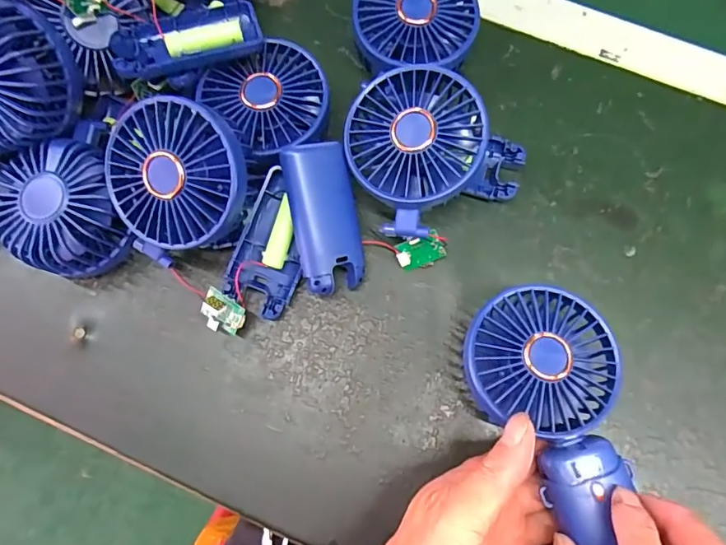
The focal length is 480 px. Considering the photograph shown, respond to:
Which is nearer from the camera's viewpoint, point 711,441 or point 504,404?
point 504,404

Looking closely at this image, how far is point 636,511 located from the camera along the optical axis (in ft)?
0.776

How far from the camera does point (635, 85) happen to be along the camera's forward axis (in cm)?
36.6

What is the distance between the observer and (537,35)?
0.381 metres

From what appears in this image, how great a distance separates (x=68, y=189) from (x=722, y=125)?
1.493 feet

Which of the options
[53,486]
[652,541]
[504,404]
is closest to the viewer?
[652,541]

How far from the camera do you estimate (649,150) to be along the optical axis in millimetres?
353

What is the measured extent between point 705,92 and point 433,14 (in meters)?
0.215

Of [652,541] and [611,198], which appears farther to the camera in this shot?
[611,198]

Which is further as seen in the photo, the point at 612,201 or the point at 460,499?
the point at 612,201

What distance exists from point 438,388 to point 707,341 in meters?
0.181

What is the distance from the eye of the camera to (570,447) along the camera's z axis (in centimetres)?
27.1

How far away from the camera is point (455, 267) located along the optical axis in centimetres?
33.4

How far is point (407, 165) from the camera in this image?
0.296m

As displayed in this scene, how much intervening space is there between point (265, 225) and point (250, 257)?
2.3cm

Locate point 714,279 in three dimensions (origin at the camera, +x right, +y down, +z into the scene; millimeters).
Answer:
(239, 5, 329)

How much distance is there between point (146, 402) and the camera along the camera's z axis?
0.317 metres

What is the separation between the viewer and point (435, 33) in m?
0.335

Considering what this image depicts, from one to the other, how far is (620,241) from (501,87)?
144 millimetres

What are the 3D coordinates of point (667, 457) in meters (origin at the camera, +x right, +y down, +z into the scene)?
(0.191, 0.116, 0.304)

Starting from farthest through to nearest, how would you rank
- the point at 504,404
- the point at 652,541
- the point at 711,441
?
the point at 711,441 → the point at 504,404 → the point at 652,541

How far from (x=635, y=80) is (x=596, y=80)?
0.029 m

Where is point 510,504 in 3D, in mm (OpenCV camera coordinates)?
(84, 132, 275)
